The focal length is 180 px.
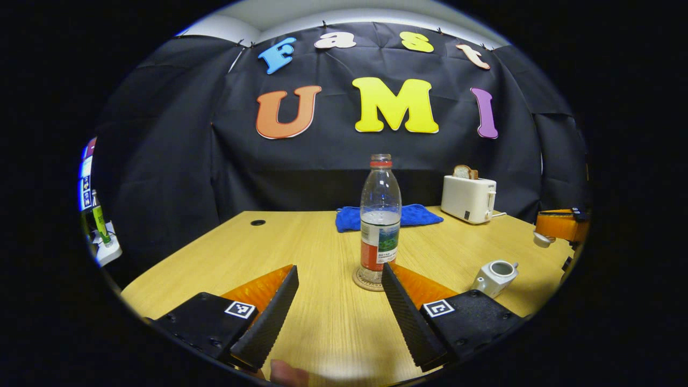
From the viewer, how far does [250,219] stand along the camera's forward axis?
551 mm

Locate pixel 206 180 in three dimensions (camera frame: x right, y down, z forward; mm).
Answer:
(-619, -88, 590)

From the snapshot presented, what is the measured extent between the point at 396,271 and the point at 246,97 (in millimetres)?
919

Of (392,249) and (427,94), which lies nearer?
(392,249)

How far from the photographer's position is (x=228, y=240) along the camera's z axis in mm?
369

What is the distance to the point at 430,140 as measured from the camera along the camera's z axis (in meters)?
0.577

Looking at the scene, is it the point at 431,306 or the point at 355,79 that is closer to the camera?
the point at 431,306

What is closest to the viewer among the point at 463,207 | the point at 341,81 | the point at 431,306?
the point at 431,306

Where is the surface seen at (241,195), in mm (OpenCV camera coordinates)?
(-453, -11, 667)

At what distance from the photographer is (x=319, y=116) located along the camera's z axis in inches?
23.40

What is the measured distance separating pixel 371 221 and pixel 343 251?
0.164 m

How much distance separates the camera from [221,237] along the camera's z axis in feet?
1.242

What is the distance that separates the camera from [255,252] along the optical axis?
1.060ft

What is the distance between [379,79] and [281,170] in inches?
22.93

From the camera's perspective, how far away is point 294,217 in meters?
0.583

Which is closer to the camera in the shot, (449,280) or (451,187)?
(449,280)

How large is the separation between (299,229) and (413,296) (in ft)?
1.388

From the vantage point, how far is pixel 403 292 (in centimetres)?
9.0

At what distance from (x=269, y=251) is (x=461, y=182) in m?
0.599

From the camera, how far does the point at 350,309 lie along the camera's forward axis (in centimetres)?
18.0

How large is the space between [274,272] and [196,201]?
722mm

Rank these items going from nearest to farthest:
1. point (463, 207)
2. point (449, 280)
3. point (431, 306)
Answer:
point (431, 306) → point (449, 280) → point (463, 207)

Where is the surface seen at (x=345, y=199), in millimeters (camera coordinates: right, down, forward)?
(10, 9, 643)
